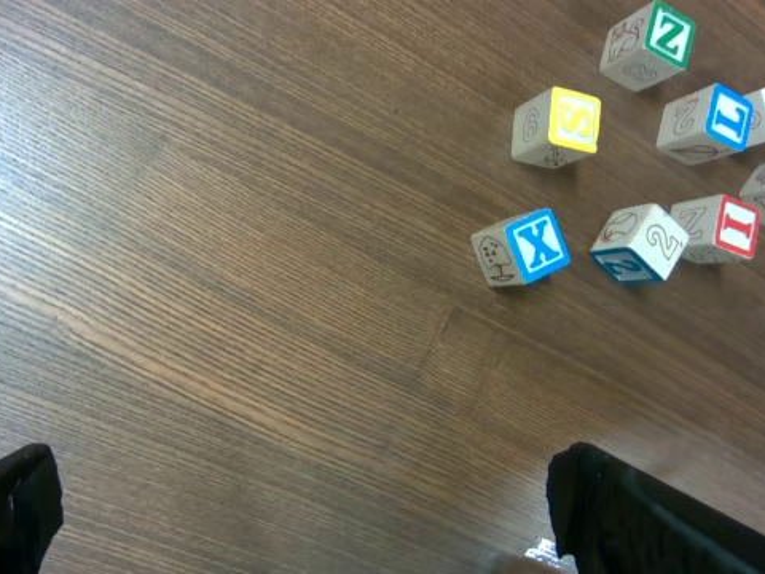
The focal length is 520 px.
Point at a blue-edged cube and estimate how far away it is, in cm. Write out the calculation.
Position in the image: (520, 246)
Endpoints: (482, 265), (562, 233)
Span in pixels = √((562 − 482)² + (265 − 233)²) = 86 px
Physical span ≈ 4.1 cm
Distance from the camera = focal length × physical span ÷ span in pixels = 520 × 4.1 ÷ 86 = 24.8 cm
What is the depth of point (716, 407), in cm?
31.3
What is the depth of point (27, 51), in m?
0.23
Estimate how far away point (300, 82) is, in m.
0.26
